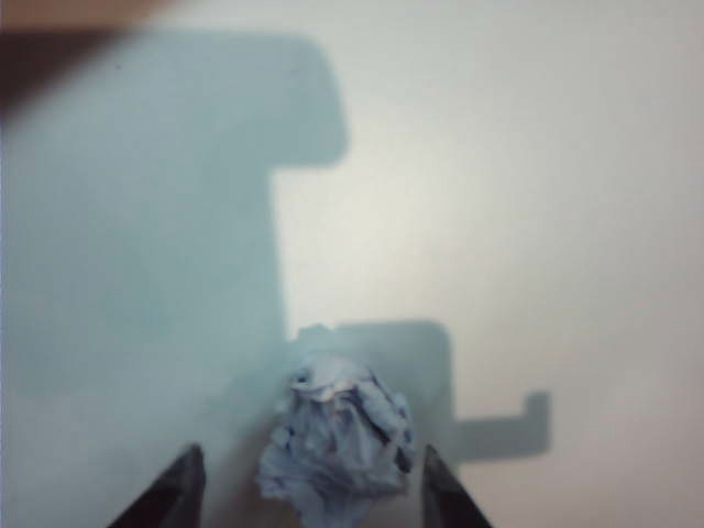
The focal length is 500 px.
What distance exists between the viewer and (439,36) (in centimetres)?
11.8

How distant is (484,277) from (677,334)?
59 millimetres

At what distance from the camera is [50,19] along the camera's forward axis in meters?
0.11

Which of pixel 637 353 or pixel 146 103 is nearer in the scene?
pixel 146 103

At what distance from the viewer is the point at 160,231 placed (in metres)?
0.12

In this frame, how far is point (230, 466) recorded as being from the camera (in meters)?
0.13

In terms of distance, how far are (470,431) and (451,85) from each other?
9.1 cm

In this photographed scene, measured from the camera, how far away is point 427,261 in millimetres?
127

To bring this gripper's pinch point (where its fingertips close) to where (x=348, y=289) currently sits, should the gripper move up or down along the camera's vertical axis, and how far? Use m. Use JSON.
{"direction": "up", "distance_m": 0.032}

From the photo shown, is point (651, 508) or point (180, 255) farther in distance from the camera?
point (651, 508)

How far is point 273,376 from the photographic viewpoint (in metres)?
0.13

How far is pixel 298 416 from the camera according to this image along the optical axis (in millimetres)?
116

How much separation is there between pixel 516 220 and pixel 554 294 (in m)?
0.02

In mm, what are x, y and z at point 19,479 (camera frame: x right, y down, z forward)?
(-86, 54, 125)

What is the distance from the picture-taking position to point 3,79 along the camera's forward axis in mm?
108

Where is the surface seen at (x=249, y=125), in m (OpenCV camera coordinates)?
(-0.026, -0.032, 0.117)

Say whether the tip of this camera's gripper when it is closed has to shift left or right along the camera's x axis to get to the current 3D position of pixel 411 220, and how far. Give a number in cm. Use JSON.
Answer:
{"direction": "right", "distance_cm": 2.2}

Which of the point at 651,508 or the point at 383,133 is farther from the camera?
the point at 651,508

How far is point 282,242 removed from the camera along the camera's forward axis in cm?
12.2

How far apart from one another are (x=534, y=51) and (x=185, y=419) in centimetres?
12.6

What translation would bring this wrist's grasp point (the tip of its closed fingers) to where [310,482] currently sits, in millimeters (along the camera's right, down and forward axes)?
(-2, 12, 20)

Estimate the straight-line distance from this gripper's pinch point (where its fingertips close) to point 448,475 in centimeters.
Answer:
2.6

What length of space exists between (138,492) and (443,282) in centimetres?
9.6

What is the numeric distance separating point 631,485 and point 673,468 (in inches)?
0.54

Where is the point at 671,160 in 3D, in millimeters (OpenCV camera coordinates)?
(81, -27, 131)
